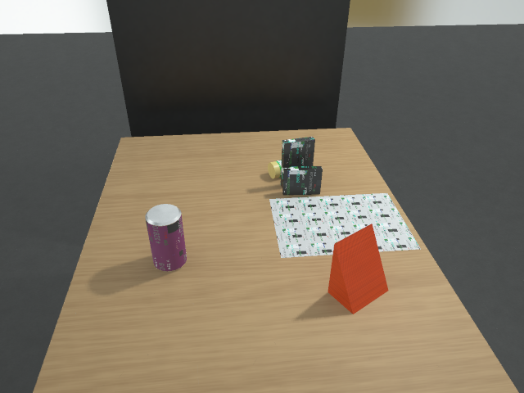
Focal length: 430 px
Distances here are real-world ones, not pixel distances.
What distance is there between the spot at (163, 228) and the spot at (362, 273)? Roughly 0.367 m.
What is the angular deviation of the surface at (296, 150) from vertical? Roughly 0°.
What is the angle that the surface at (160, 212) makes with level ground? Roughly 0°.
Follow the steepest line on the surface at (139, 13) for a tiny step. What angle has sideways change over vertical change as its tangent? Roughly 0°.
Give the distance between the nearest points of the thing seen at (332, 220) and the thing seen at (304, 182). Roughly 0.008 m.
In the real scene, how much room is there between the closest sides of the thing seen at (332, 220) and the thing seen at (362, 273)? Roughly 0.052 m.
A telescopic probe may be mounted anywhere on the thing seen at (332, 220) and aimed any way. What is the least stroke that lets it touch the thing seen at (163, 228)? Roughly 0.191 m.
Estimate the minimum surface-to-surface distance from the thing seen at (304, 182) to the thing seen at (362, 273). Roughly 0.271 m.
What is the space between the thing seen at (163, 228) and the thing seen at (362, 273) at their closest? Roughly 0.285 m.
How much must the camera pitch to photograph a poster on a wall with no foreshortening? Roughly 35°.
